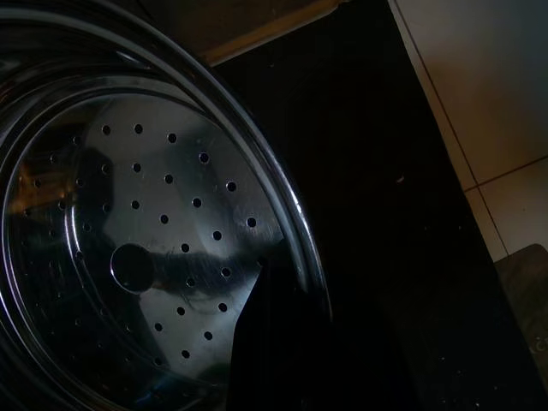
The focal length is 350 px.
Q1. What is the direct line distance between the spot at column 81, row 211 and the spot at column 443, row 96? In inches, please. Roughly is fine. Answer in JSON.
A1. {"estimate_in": 22}

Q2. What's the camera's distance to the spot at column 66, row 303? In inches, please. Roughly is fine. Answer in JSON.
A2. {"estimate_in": 9}

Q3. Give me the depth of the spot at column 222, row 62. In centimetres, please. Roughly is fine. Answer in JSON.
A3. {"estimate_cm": 57}

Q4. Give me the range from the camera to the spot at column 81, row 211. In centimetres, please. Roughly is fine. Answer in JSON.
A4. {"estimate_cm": 20}

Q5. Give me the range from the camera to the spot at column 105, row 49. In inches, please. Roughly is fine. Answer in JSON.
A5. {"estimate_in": 5}

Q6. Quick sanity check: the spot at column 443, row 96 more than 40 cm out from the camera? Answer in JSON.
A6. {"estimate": true}

